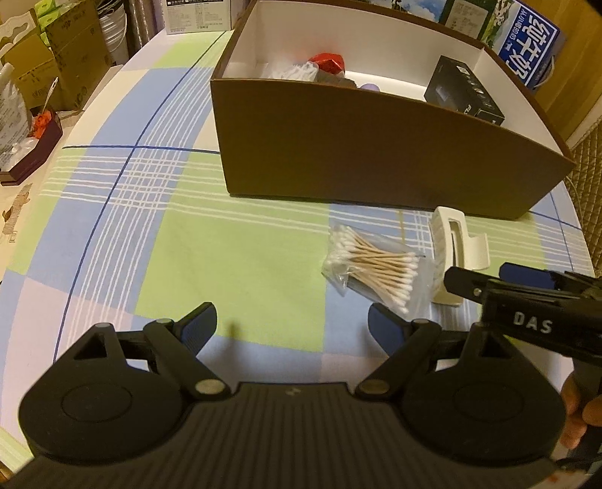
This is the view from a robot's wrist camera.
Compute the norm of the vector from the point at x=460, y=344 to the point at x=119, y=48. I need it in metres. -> 1.593
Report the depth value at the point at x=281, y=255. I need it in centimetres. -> 22.4
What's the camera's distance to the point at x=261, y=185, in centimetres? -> 22.9
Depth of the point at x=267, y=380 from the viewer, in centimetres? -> 17.7
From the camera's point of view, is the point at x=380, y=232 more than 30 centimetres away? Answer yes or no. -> No
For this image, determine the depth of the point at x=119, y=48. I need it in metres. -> 0.939
